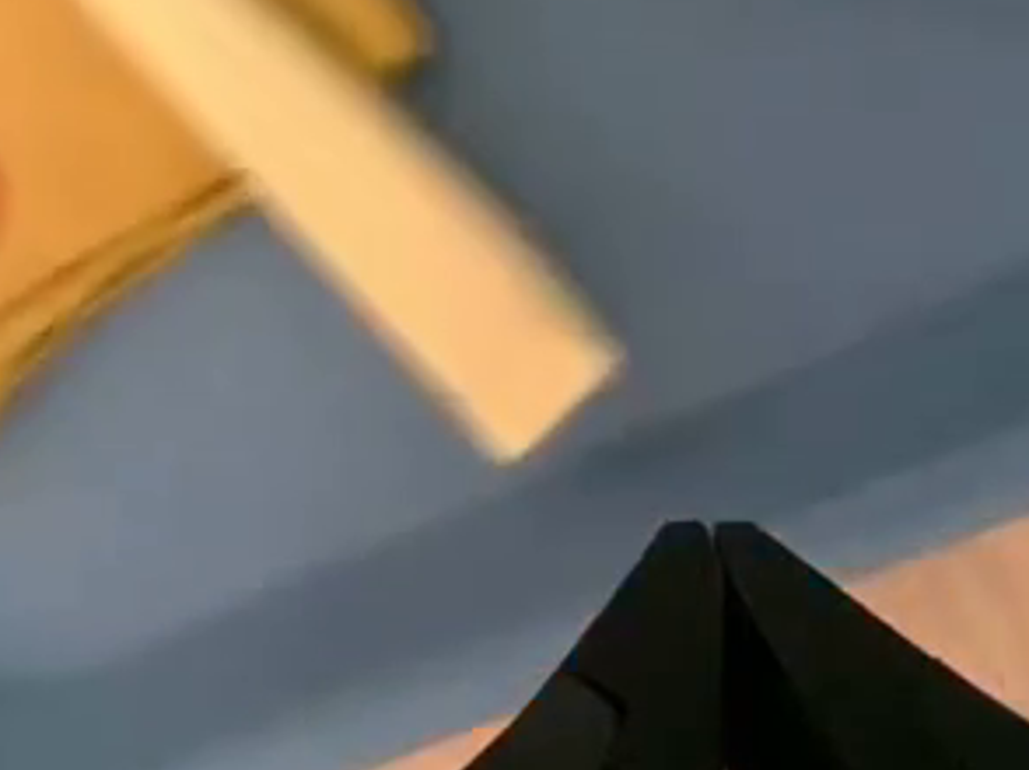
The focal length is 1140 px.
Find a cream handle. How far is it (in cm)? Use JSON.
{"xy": [379, 208], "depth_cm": 12.8}
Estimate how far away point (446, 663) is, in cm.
13.4
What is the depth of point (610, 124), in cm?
13.7
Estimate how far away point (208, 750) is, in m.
0.143
